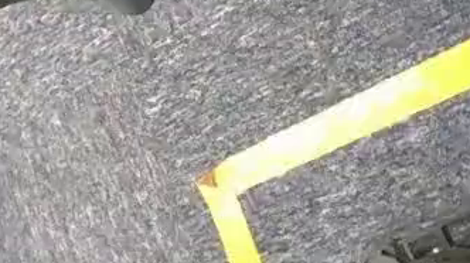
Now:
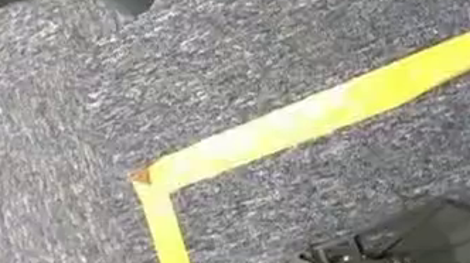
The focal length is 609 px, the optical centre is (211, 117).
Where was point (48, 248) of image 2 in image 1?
[115, 259]
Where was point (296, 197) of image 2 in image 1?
[374, 189]
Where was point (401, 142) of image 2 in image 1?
out of view
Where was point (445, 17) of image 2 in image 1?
out of view
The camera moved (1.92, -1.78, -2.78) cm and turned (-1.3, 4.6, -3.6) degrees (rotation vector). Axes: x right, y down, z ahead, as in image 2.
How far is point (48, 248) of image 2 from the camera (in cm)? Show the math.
Match in image 1: (115, 259)
Lens distortion: small
Without the rotation = (115, 259) rotated by (1.3, -4.6, 3.6) degrees = (56, 239)
Shift in y = 239 - 248 = -9 px, too small to triangulate
Depth ~ 82.8 cm
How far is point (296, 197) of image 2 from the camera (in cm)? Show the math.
Match in image 1: (374, 189)
Lens distortion: small
Without the rotation = (374, 189) rotated by (1.3, -4.6, 3.6) degrees = (318, 182)
Shift in x = 318 - 296 = 22 px
Pixels from centre = 318 - 211 = 107 px
Depth = (focal length * move right - pixels from centre * move ahead) / shift = (609 * 1.92 - 107 * (-2.78)) / 22 = (1169.28 - (-297.46)) / 22 = 1466.74 / 22 = 66.7 cm
